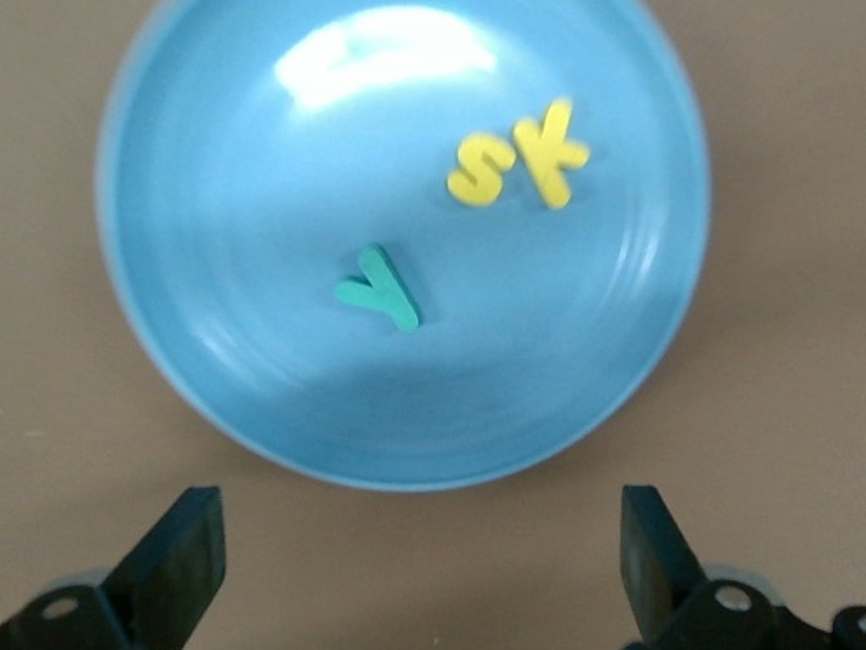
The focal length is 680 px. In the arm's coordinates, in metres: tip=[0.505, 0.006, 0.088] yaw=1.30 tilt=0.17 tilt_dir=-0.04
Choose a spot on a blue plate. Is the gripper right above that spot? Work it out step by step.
Blue plate: pixel (389, 325)
Going straight down, the gripper lands at: (429, 353)
Error right in the image ≈ -0.015 m
Error up in the image ≈ 0.012 m
Image right, in the arm's axes = (cos(yaw), sin(yaw)) = (cos(1.30), sin(1.30)) = (0.267, 0.964)
Image up, in the arm's axes = (-sin(yaw), cos(yaw)) = (-0.964, 0.267)
Move = error right × image right + error up × image up = -0.015 × (0.267, 0.964) + 0.012 × (-0.964, 0.267) = (-0.016, -0.011) m
Goal = tip + move = (0.505, 0.006) + (-0.016, -0.011) = (0.489, -0.005) m
Length of the move = √((-0.016)² + (-0.011)²) = 0.019 m
Lined up (within 0.02 m)? 0.019 < 0.02, so yes
